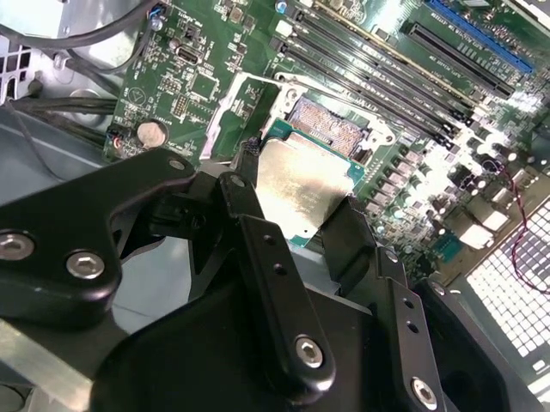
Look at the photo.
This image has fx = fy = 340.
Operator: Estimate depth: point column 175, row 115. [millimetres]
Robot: approximately 248 millimetres
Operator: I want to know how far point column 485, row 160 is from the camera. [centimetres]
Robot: approximately 25.6 centimetres
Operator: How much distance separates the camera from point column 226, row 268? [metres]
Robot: approximately 0.094 metres
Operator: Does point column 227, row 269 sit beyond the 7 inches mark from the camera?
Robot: no
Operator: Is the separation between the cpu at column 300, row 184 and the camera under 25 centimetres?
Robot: yes
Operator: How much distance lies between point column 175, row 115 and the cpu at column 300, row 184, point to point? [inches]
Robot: approximately 5.6 inches
